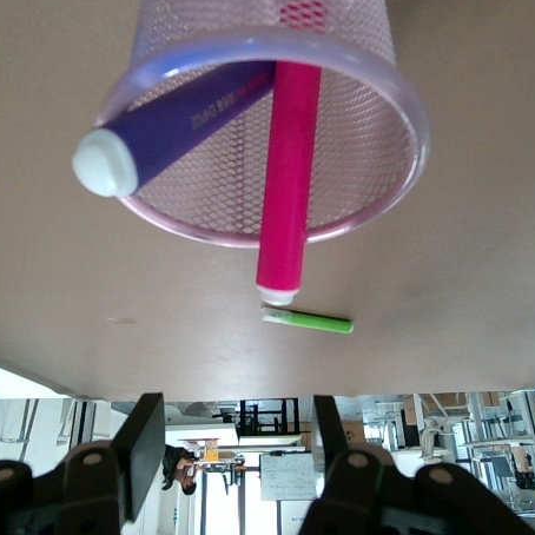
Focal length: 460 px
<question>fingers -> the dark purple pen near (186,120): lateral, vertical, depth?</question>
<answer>10 millimetres to the left, 98 millimetres up, 41 millimetres back.</answer>
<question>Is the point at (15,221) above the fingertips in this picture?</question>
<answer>Yes.</answer>
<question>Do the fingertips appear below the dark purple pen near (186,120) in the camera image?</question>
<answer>Yes.</answer>
